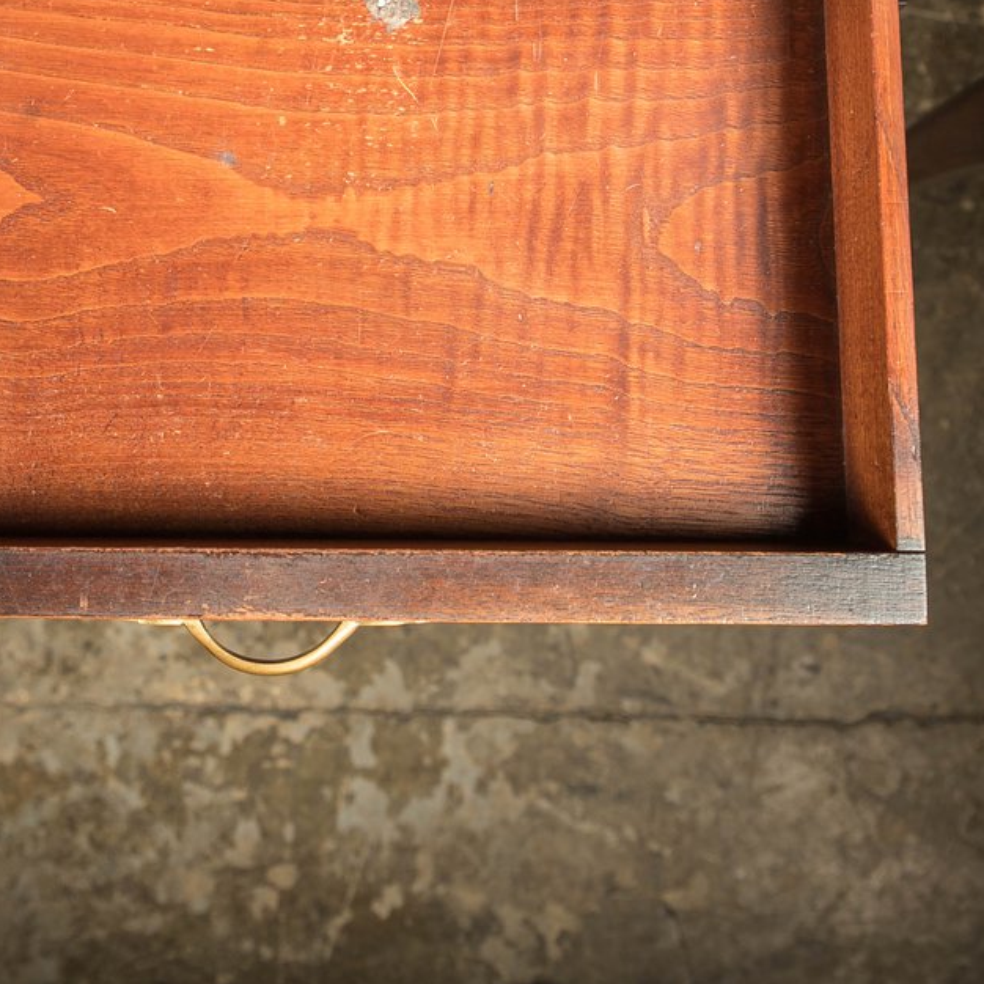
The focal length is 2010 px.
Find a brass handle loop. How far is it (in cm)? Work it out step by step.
Location: (269, 664)
Opposite edges: (181, 626), (334, 651)
Size in the image = √((334 - 181)² + (651 - 626)²) = 155 px
Real size ≈ 6.2 cm
Distance from the camera = focal length · real size / size in the image = 2010 · 6.2 / 155 = 80.4 cm
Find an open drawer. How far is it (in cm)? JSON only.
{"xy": [282, 279], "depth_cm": 72.4}
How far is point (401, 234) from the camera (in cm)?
72.4
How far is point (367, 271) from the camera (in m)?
0.724
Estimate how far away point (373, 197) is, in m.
0.726
